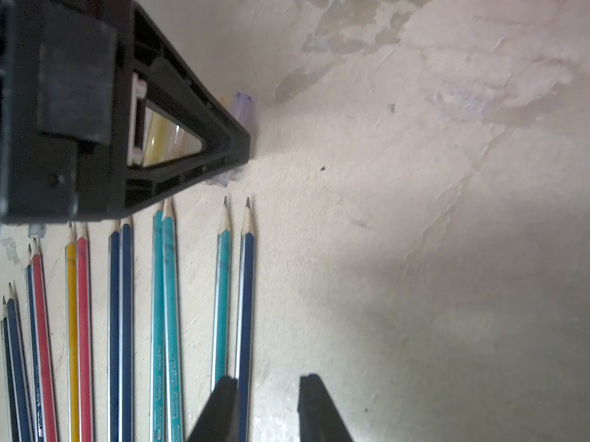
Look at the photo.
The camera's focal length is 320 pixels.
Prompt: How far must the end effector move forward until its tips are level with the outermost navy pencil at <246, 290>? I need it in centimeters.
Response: 6.6

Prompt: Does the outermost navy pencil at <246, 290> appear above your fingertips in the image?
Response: yes

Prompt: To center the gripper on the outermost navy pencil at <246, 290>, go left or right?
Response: left

